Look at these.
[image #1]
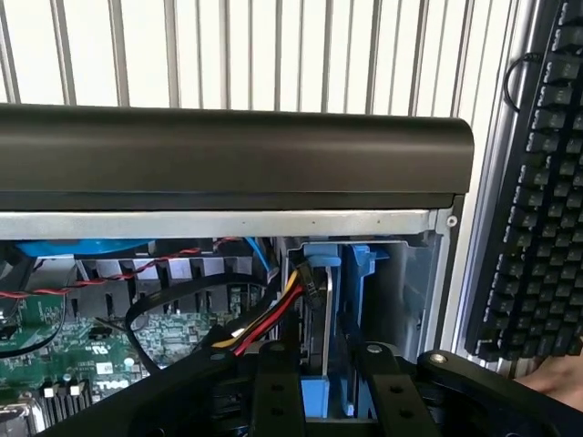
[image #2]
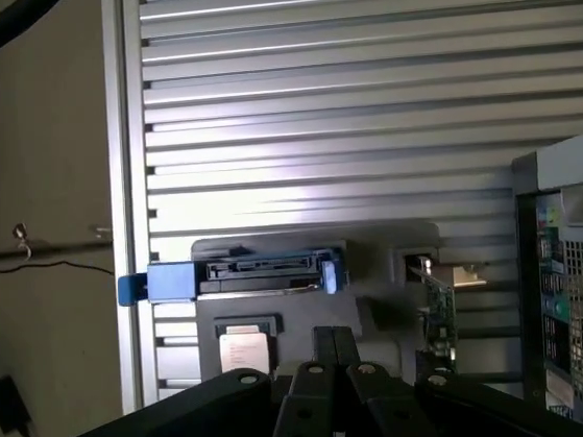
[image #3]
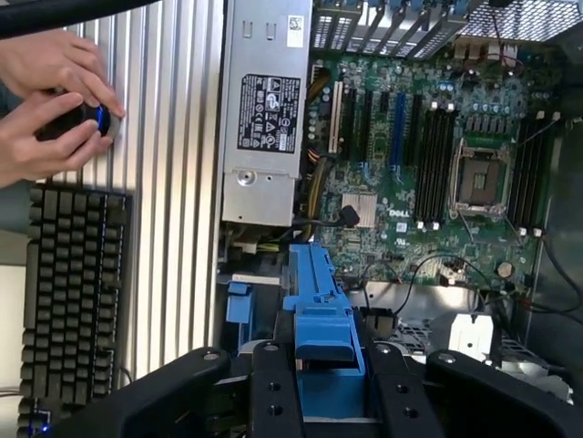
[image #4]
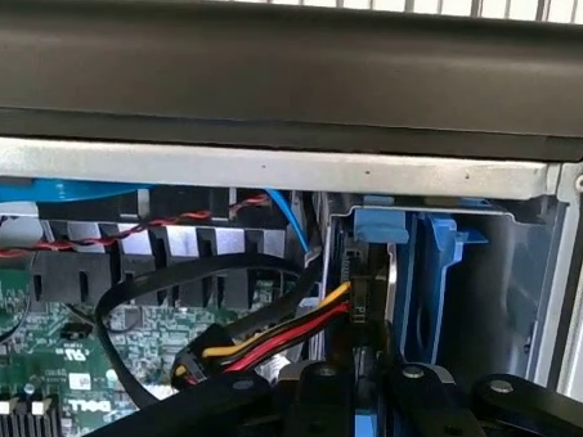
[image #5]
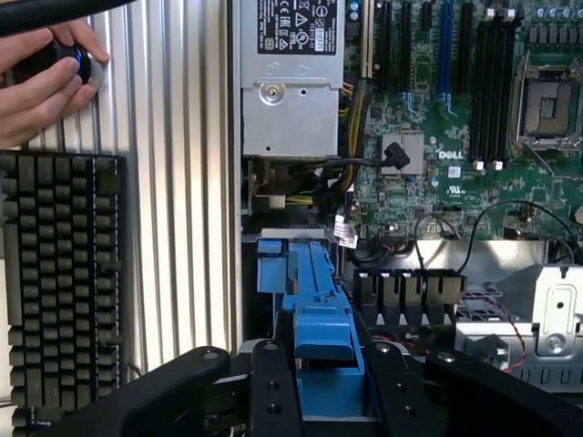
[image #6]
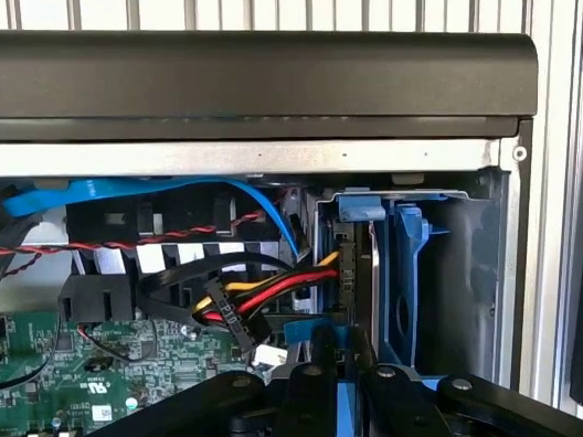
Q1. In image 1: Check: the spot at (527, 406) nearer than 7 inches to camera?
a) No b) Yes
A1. b) Yes

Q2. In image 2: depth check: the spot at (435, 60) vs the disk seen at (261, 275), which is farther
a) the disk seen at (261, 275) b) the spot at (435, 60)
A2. b) the spot at (435, 60)

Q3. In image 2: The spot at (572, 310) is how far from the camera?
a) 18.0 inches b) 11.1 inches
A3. b) 11.1 inches

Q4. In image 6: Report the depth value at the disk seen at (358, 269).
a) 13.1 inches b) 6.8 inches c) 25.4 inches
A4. b) 6.8 inches

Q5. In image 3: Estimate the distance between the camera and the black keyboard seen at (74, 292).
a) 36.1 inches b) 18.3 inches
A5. b) 18.3 inches

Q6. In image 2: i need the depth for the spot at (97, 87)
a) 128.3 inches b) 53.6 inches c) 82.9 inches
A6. b) 53.6 inches

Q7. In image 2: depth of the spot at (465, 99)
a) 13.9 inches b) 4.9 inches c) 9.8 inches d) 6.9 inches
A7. a) 13.9 inches

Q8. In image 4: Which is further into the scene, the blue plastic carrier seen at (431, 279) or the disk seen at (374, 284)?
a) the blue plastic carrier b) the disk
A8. a) the blue plastic carrier

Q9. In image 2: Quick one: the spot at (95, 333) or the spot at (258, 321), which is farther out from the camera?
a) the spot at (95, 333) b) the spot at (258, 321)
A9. a) the spot at (95, 333)

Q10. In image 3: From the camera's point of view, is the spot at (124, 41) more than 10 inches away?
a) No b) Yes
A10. b) Yes

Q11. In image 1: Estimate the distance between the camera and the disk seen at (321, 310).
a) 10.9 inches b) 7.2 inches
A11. b) 7.2 inches

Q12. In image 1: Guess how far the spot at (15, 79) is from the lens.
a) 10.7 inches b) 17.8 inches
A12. a) 10.7 inches

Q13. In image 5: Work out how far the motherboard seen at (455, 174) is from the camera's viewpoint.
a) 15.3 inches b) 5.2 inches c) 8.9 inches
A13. a) 15.3 inches

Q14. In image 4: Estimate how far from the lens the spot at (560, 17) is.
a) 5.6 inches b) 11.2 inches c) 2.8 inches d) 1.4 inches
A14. b) 11.2 inches

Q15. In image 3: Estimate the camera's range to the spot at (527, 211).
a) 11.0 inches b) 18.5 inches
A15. b) 18.5 inches

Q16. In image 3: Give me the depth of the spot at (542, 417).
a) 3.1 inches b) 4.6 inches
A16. a) 3.1 inches

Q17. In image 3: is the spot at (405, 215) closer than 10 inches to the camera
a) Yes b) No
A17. b) No

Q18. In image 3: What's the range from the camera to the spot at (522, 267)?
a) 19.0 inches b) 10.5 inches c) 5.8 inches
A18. a) 19.0 inches

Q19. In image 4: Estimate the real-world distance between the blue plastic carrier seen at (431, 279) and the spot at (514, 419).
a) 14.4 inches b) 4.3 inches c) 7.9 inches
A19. b) 4.3 inches

